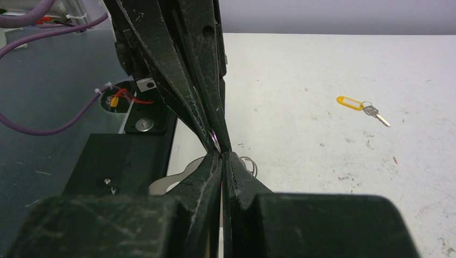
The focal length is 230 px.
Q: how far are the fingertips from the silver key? 390 millimetres
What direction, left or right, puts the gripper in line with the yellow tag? Right
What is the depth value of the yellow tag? 441 millimetres
